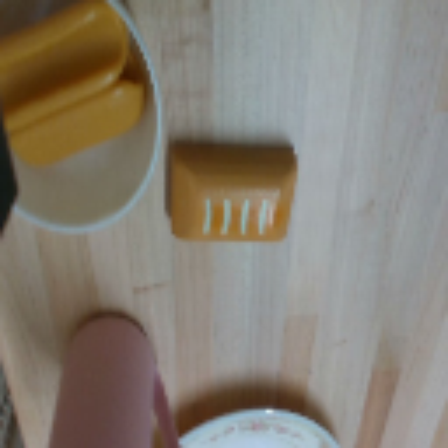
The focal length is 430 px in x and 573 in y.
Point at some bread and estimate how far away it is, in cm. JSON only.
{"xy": [232, 190], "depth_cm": 31.0}
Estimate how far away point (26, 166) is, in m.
0.302
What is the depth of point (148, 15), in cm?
27.1
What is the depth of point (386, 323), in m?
0.420
